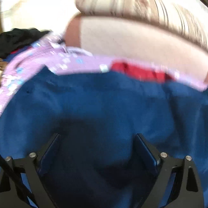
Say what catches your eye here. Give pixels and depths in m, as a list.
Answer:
- red garment [138, 73]: 0.217 m
- padded beige backrest [130, 40]: 0.299 m
- purple flowered bedspread [23, 75]: 0.233 m
- large dark blue garment [98, 102]: 0.143 m

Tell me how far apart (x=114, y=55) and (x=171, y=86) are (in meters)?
0.251

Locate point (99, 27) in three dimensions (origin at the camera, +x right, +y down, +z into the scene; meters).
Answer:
(-0.012, -0.289, 0.287)

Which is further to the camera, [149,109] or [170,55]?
[170,55]

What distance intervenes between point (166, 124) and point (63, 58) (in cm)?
36.6

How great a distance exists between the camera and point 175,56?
0.287m

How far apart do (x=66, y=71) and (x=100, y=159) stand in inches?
9.25

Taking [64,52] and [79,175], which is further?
[64,52]

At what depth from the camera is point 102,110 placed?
5.26 inches

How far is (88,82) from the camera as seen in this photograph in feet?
0.577

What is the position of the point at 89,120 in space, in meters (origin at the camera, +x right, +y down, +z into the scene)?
(-0.018, 0.022, 0.124)

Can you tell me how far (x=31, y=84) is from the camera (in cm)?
16.5

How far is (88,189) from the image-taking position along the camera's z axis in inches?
2.92

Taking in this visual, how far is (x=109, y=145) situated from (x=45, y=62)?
33.7 cm

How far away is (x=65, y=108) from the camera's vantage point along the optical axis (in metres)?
0.137

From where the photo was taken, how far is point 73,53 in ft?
1.149

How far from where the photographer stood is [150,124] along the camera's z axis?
0.121m

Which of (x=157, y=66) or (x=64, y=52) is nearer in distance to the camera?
(x=157, y=66)
